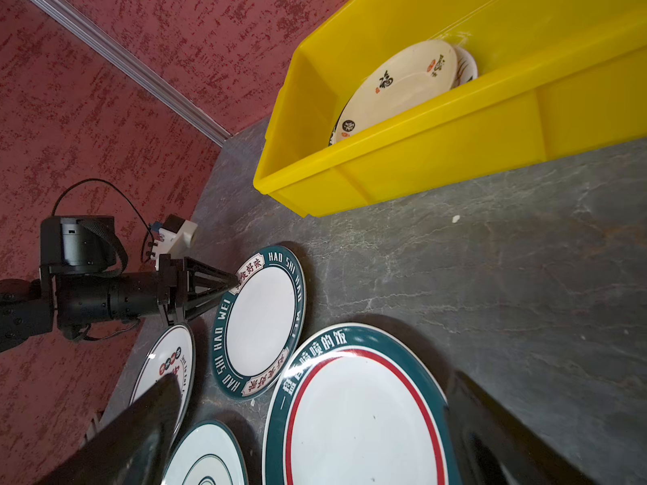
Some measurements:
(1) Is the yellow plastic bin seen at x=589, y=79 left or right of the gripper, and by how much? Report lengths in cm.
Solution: right 15.6
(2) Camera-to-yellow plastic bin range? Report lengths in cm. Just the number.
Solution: 15.1
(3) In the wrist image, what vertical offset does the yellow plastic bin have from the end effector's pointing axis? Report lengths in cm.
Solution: up 9.4
